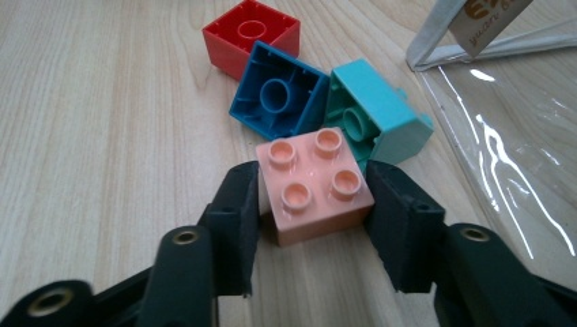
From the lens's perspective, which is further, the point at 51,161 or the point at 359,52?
the point at 359,52

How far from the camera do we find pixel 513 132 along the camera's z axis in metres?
0.128

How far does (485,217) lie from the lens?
0.109 m

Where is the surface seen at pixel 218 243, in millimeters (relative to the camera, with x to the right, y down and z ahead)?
(-16, 18, 68)

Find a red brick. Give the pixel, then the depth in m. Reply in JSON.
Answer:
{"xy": [248, 34], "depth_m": 0.135}

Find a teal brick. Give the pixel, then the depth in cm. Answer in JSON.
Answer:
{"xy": [377, 113], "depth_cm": 9.5}

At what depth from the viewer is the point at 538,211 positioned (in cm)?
11.0

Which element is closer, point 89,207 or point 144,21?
point 89,207

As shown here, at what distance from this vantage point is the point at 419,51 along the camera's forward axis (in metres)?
0.139

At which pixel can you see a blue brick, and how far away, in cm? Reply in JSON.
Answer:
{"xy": [275, 96], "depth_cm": 11.7}

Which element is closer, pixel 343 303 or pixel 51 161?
pixel 343 303

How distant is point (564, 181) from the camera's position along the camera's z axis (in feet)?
0.382

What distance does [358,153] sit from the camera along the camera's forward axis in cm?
10.1

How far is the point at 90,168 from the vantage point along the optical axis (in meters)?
0.120

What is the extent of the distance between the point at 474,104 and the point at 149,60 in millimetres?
161

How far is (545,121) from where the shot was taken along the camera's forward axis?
0.131m

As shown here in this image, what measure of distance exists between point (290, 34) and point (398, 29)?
0.074 m

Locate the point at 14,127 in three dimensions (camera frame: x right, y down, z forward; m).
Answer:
(-0.122, -0.016, 0.131)

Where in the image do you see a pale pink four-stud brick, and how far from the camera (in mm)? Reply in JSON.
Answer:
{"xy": [313, 179], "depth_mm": 86}

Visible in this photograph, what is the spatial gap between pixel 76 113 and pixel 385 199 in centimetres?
13.9

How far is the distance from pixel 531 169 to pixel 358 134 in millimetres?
80
